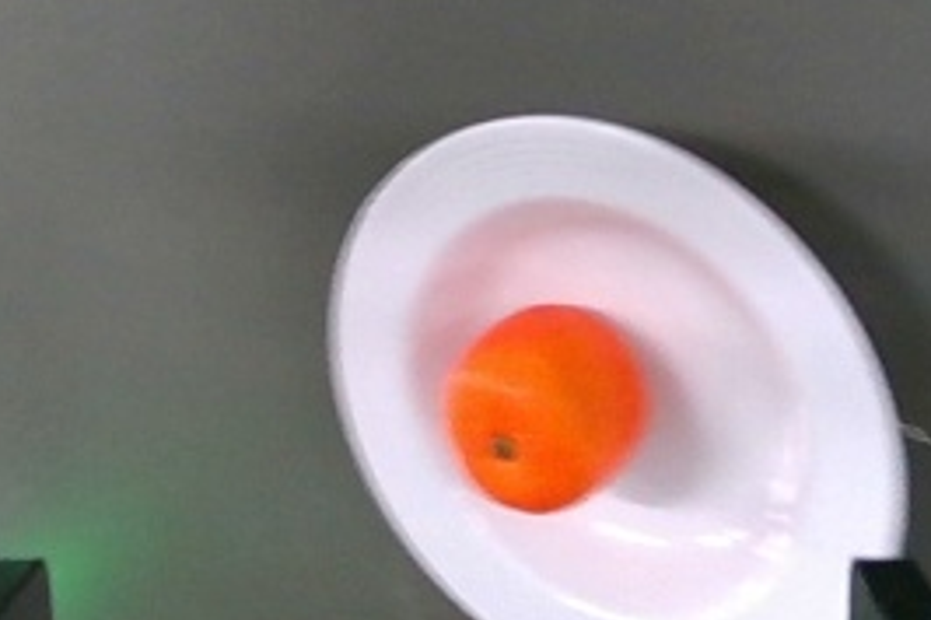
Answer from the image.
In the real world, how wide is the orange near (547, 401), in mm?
around 69 mm

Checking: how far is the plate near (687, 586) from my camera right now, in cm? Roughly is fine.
around 47 cm

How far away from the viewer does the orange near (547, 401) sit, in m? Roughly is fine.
around 0.44 m

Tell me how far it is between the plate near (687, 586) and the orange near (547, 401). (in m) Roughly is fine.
around 0.09 m

